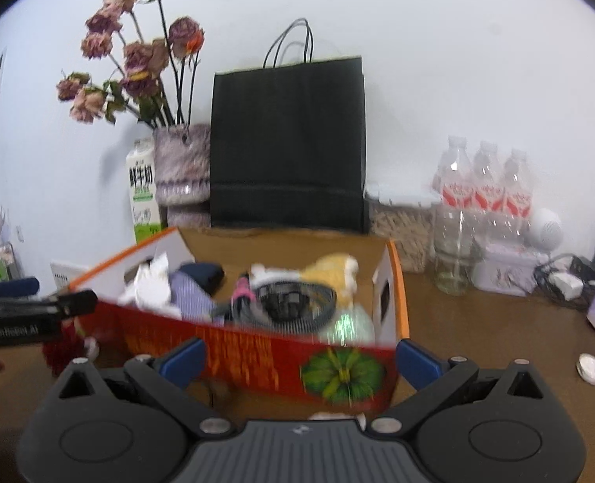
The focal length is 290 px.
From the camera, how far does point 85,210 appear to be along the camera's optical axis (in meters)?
0.756

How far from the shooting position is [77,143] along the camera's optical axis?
2.270 ft

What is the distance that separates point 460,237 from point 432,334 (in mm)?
178

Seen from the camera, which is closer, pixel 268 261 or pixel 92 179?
pixel 268 261

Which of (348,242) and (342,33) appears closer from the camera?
(348,242)

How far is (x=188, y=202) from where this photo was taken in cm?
49.2

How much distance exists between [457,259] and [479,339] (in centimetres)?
13.9

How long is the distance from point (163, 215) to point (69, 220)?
1.891 ft

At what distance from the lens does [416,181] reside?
487 millimetres

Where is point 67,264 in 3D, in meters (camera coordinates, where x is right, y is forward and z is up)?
(-0.905, 0.881, -0.060)

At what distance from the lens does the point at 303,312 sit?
0.222 m

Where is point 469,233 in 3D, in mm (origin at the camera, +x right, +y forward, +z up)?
(257, 386, 18)

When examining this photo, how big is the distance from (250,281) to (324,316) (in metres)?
0.089

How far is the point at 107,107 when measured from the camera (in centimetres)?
41.9

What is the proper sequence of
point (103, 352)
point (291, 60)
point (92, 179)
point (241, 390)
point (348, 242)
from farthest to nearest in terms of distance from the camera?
point (92, 179)
point (291, 60)
point (348, 242)
point (103, 352)
point (241, 390)

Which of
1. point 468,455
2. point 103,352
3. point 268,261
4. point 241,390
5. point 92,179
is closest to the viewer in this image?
point 468,455

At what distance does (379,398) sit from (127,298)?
0.259 m

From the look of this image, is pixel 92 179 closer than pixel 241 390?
No

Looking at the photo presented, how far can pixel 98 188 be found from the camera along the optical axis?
2.332ft

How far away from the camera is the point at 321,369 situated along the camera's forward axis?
18.0 centimetres

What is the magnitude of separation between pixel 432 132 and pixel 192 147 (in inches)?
16.51

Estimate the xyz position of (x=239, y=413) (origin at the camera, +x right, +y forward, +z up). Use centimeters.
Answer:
(-4.5, 18.8, -12.8)

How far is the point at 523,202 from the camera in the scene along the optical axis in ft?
1.265
